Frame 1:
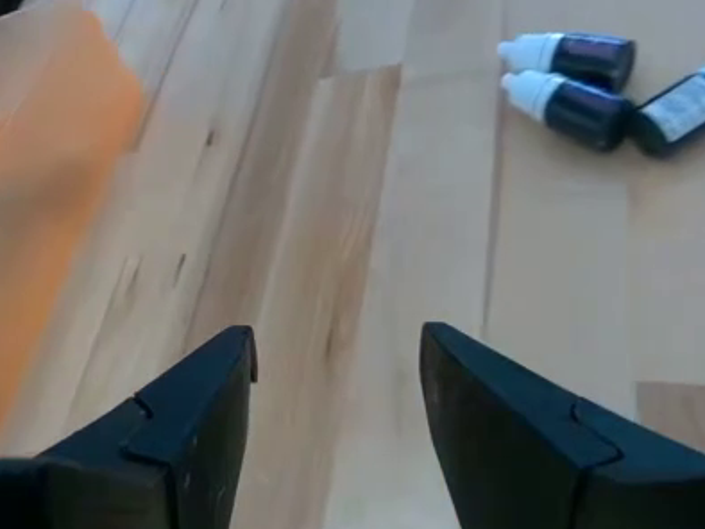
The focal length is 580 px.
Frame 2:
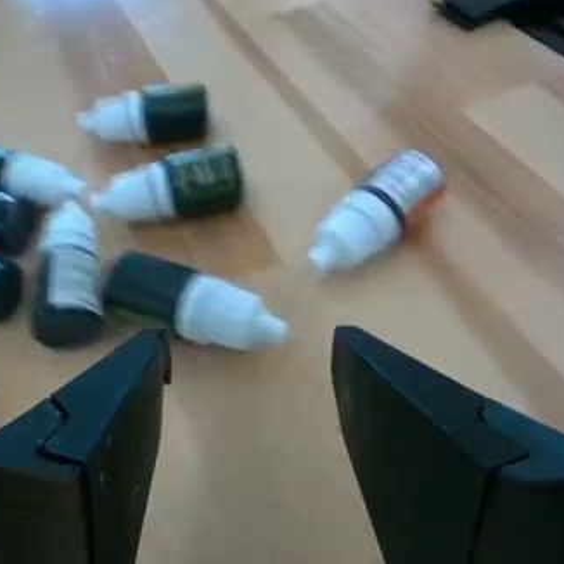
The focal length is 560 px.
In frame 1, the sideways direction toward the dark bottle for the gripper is right.
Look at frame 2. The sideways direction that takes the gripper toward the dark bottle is left.
